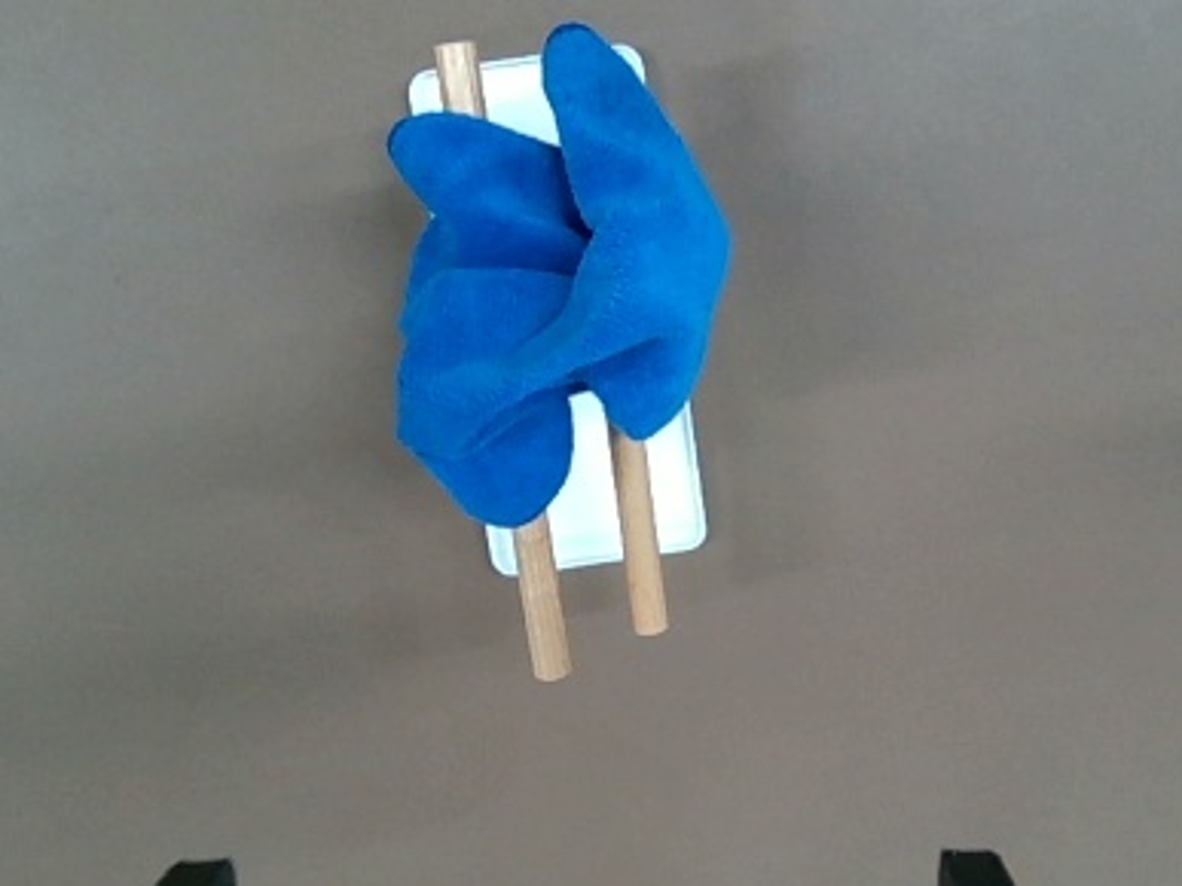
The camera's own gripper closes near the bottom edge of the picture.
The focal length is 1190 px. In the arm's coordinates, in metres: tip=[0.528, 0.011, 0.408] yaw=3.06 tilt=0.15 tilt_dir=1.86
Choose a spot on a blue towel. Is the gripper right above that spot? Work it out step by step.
Blue towel: at (587, 316)
Spot straight below the gripper: (597, 361)
Offset right in the picture ≈ -0.002 m
Offset up in the picture ≈ 0.047 m
Picture right, in the arm's axes = (cos(yaw), sin(yaw)) = (cos(3.06), sin(3.06)) = (-0.997, 0.082)
Picture up, in the arm's axes = (-sin(yaw), cos(yaw)) = (-0.082, -0.997)
Move = offset right * picture right + offset up * picture up = -0.002 * (-0.997, 0.082) + 0.047 * (-0.082, -0.997) = (-0.002, -0.047) m
New position = tip + move = (0.528, 0.011) + (-0.002, -0.047) = (0.526, -0.036) m
Distance to move = sqrt((-0.002)^2 + (-0.047)^2) = 0.047 m
Lined up (within 0.02 m)? 0.047 >= 0.02, so no
